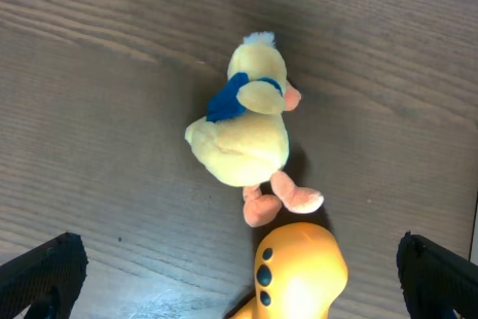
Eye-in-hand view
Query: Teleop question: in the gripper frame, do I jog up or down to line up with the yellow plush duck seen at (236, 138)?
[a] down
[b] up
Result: [a]
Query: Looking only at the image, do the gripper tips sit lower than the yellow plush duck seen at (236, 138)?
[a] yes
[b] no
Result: [a]
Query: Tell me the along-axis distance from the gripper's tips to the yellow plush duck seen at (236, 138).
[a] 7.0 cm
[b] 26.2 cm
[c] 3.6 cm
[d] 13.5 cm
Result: [d]
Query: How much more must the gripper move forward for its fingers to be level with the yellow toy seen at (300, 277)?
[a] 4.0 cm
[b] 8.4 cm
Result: [b]
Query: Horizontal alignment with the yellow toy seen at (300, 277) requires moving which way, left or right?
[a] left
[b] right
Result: [b]
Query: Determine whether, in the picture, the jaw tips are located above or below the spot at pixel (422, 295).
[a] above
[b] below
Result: [a]
